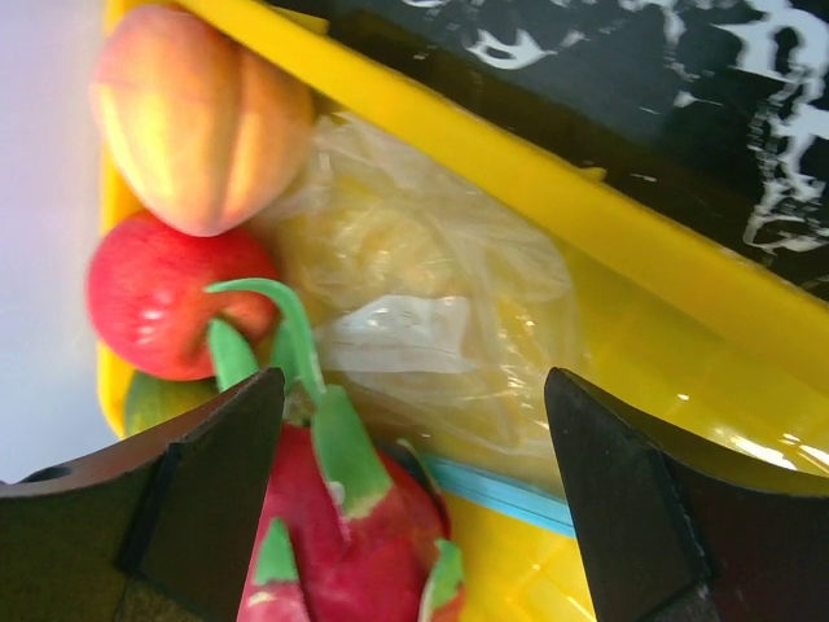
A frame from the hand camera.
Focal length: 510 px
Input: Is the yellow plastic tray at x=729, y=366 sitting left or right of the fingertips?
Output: right
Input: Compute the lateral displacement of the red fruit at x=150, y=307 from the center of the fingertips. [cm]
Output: left by 10.7
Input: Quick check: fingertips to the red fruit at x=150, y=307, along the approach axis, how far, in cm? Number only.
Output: 5.4
